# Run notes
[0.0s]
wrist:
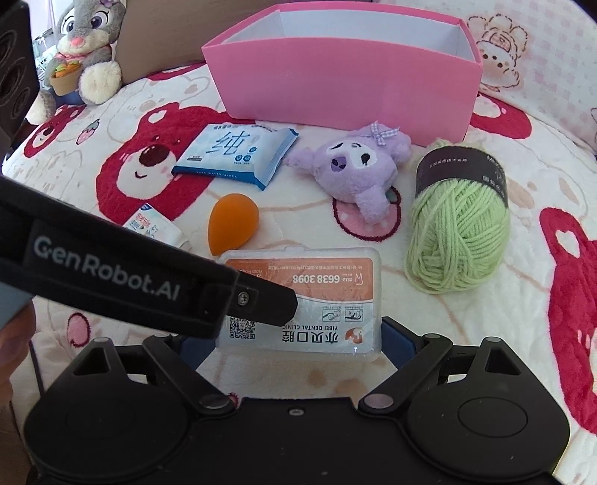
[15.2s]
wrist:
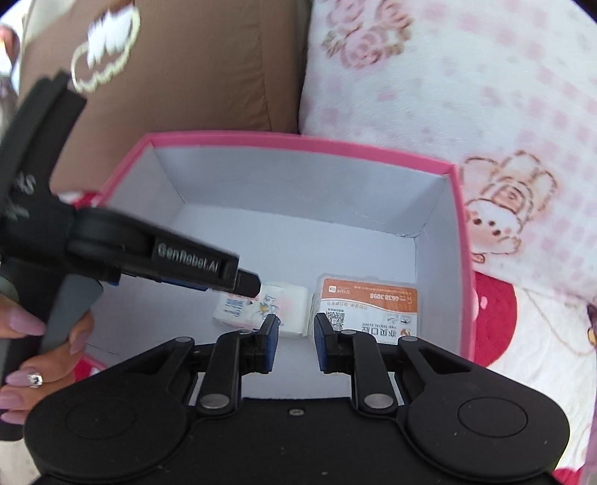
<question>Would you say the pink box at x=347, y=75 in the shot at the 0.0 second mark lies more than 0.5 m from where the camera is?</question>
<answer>no</answer>
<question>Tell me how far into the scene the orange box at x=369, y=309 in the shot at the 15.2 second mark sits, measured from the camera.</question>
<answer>0.212 m</answer>
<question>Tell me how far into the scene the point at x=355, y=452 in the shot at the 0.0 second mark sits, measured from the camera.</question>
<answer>0.042 m</answer>
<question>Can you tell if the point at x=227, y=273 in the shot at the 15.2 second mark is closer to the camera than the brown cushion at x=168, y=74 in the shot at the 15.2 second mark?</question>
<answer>yes</answer>
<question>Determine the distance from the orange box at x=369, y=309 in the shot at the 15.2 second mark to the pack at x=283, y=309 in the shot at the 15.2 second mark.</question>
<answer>0.071 m</answer>
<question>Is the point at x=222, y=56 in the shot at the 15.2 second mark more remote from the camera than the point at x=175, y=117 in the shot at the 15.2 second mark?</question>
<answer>no</answer>
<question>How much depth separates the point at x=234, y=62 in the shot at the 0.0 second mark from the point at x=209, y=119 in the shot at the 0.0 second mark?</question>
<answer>0.098 m</answer>
